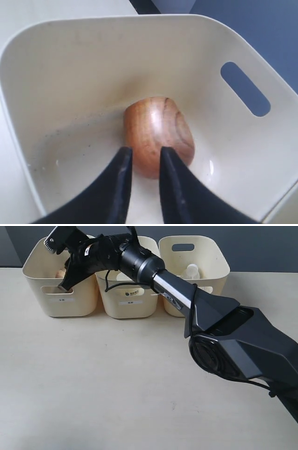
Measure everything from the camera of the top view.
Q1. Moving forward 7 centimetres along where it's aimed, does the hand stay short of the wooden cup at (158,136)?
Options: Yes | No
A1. Yes

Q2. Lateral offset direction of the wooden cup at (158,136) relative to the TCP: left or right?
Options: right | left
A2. right

